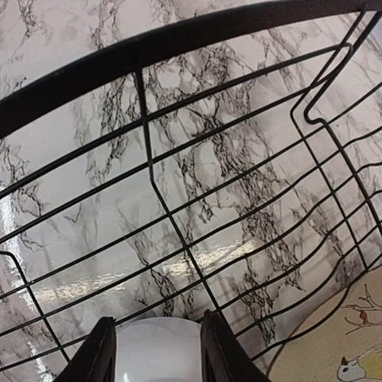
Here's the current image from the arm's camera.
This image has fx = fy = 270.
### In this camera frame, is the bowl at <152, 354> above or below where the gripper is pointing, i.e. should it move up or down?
down

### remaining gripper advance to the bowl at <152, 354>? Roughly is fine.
50 millimeters

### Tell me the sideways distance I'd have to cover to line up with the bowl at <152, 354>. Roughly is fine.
left 2 millimeters

